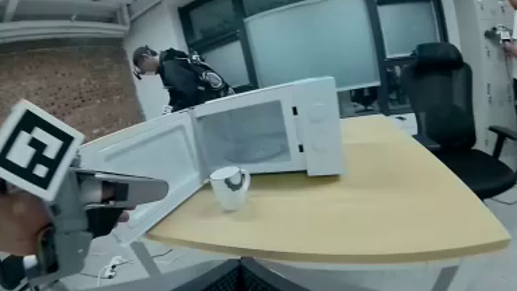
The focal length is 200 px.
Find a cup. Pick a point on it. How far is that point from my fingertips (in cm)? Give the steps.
Where the fingertips would meet: at (230, 261), depth ≈ 10.7 cm
Cup: at (229, 186), depth ≈ 46.3 cm
Ahead = object depth − fingertip depth = 46.3 − 10.7 = 35.6 cm
Right of the fingertips ≈ -2.4 cm
Down from the fingertips ≈ -0.5 cm
Total distance = √(ahead² + right² + down²) = √(35.6² + (-2.4)² + (-0.5)²) = 35.7 cm
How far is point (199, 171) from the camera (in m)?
0.65
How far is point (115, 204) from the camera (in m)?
0.20
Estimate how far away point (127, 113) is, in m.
3.11
